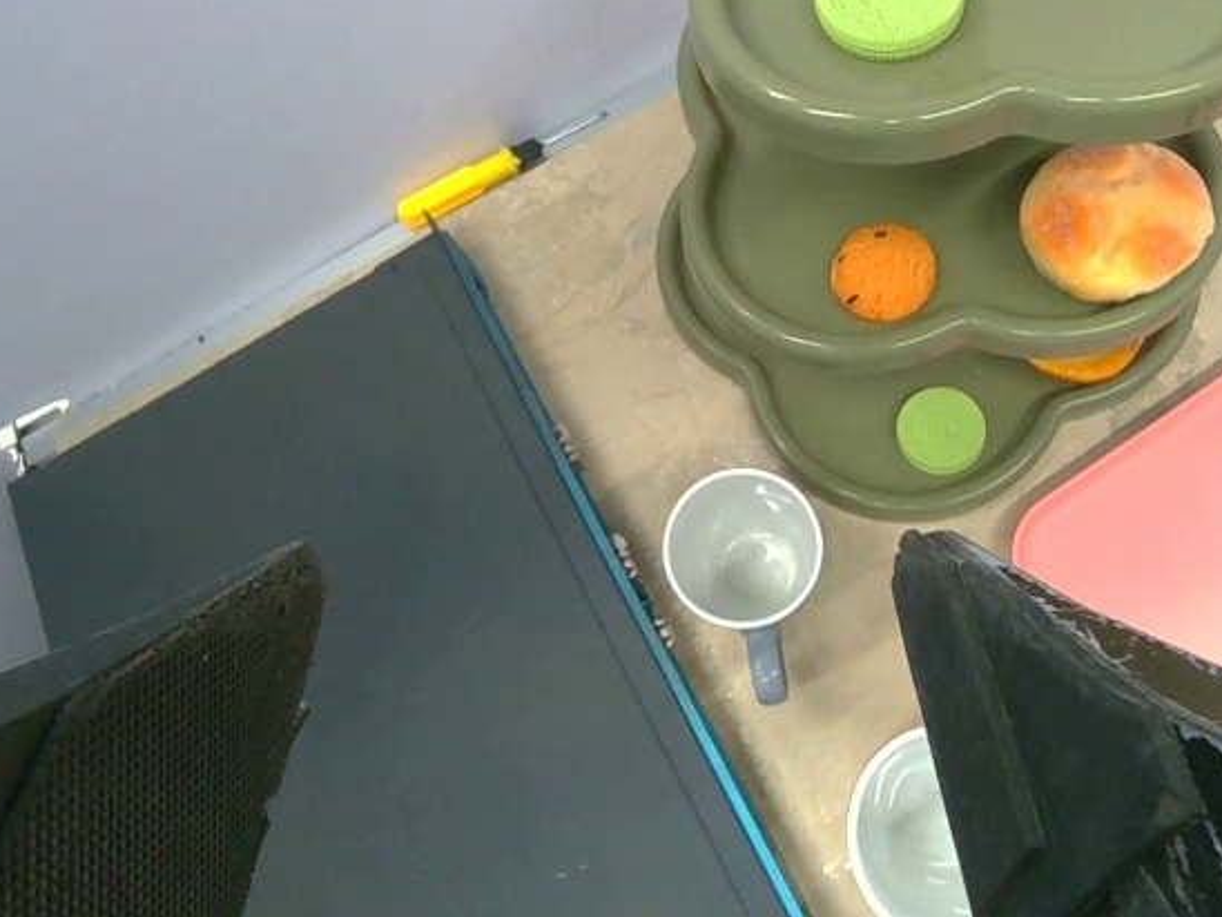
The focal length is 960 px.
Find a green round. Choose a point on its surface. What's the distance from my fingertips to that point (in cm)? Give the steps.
Where the fingertips would meet: at (624, 556), depth ~ 14.8 cm
Green round: at (939, 418), depth ~ 48.9 cm
Ahead = object depth - fingertip depth = 48.9 - 14.8 = 34.1 cm
Right of the fingertips ~ 14.3 cm
Down from the fingertips ~ -1.2 cm
Straight-line distance = sqrt(ahead**2 + right**2 + down**2) = sqrt(34.1**2 + 14.3**2 + (-1.2)**2) = 37.0 cm
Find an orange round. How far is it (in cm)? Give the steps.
Position in the image: (879, 266)
Opposite edges: (830, 273), (935, 273)
Size in pixels = 935 - 830 = 105 px
True size ~ 4.1 cm
Distance from the camera = focal length * true size / size in pixels = 960 * 4.1 / 105 = 37.5 cm
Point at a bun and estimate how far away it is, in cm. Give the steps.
Position in the image: (1116, 204)
Opposite edges: (1022, 229), (1214, 217)
Size in pixels = sqrt((1214 - 1022)**2 + (229 - 217)**2) = 192 px
True size ~ 6.7 cm
Distance from the camera = focal length * true size / size in pixels = 960 * 6.7 / 192 = 33.5 cm
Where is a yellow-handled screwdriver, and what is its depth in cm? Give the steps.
Position in the image: (480, 177)
Opposite edges: (403, 218), (603, 110)
Size in pixels = sqrt((603 - 403)**2 + (218 - 110)**2) = 227 px
True size ~ 14.5 cm
Distance from the camera = focal length * true size / size in pixels = 960 * 14.5 / 227 = 61.3 cm
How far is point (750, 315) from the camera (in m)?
0.379
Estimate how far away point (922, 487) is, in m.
0.482
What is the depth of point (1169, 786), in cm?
7.3
